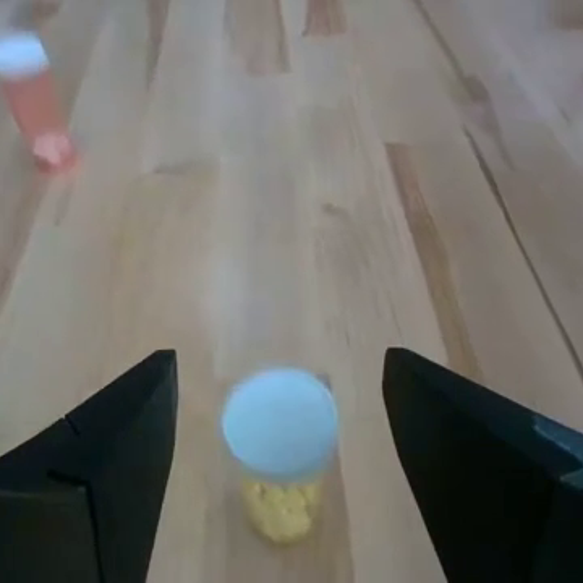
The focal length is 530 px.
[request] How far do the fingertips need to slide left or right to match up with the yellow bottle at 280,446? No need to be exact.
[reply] Left: 2 mm
